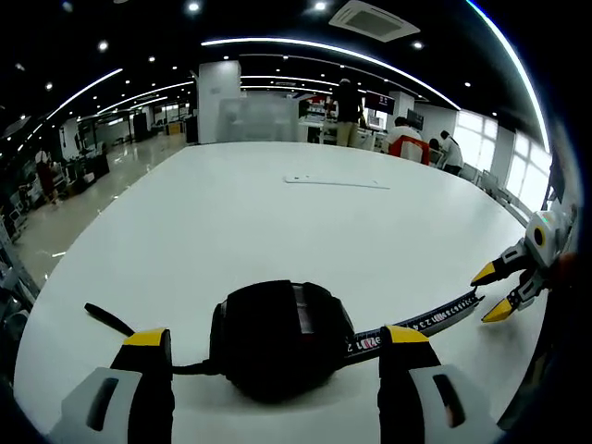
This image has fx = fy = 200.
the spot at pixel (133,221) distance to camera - 28.0 centimetres.
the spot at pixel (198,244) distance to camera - 24.6 centimetres.
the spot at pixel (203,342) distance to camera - 14.1 centimetres.
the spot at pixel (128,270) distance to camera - 19.1 centimetres.
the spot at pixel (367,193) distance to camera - 42.9 centimetres.
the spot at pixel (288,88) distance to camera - 515.8 centimetres.
